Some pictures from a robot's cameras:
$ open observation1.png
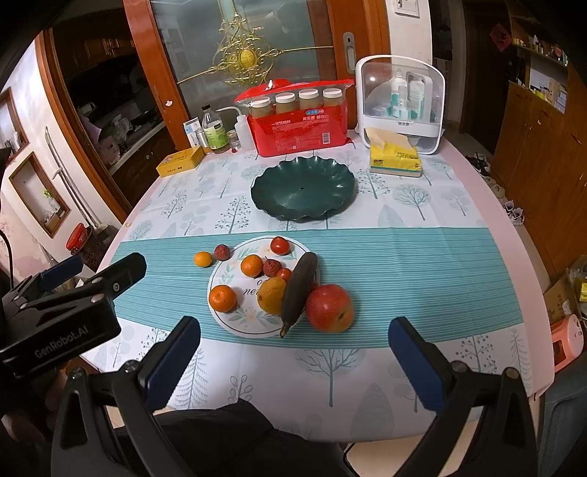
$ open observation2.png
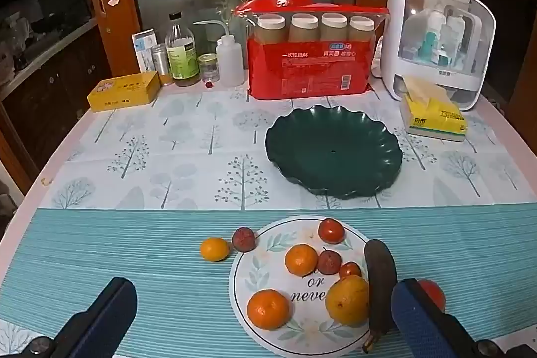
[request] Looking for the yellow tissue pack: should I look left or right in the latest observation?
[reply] right
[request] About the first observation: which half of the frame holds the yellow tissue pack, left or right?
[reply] right
